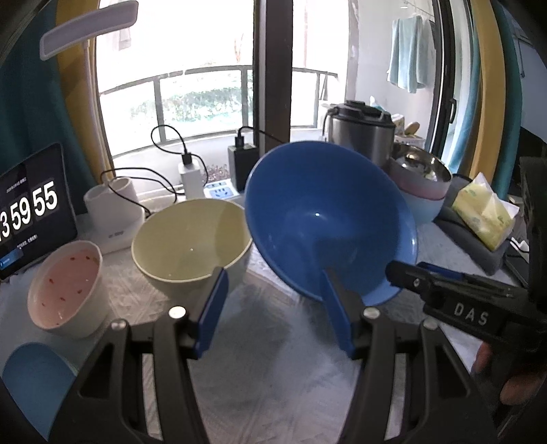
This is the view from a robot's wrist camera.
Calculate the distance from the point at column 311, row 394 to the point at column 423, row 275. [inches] 4.7 in.
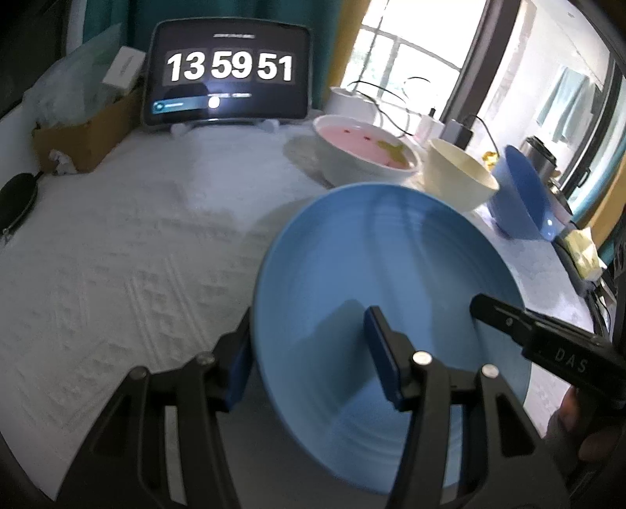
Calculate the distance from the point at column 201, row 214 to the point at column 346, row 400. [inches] 6.6 in.
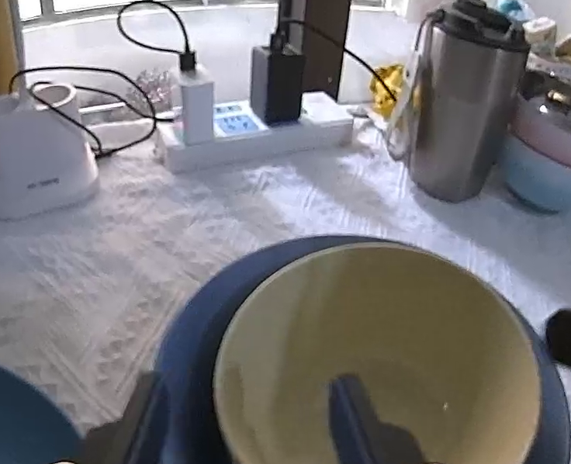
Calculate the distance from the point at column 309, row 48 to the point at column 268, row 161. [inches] 8.6 in.
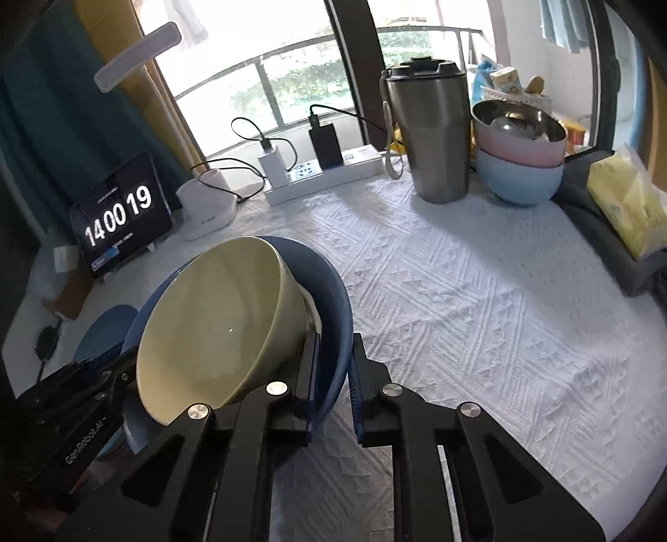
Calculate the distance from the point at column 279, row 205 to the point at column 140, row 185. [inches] 11.3 in.
